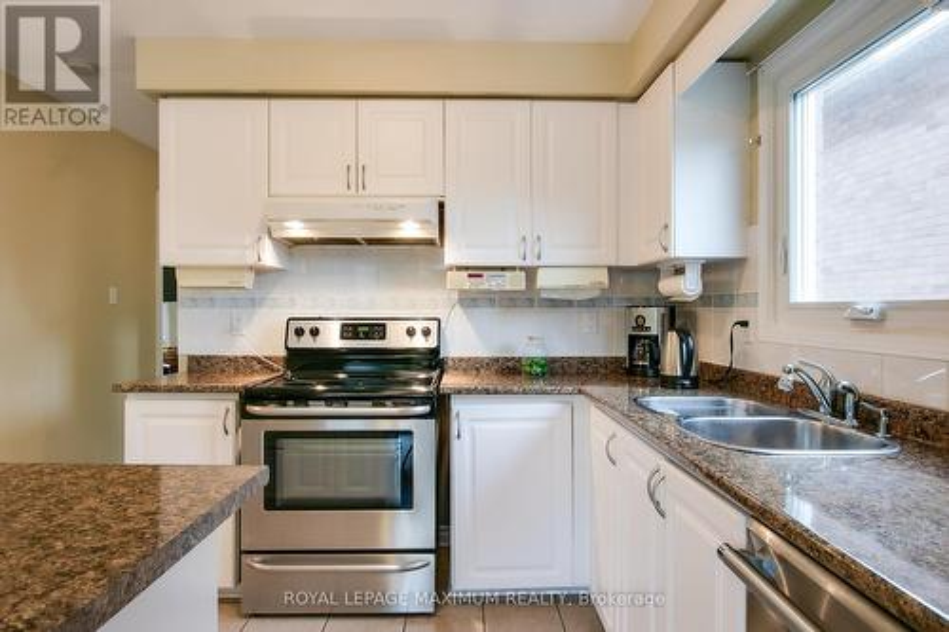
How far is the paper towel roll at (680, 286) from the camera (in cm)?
215.4
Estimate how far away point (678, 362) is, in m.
2.10
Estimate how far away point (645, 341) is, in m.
2.45
